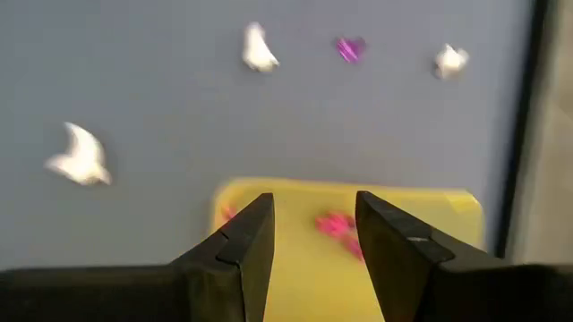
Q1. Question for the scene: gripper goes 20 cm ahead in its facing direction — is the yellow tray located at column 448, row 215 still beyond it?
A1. No.

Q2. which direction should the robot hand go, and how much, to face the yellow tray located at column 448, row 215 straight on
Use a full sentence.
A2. Getting the TCP in line with the yellow tray located at column 448, row 215 takes 12.2 cm to the right and 6.9 cm down.

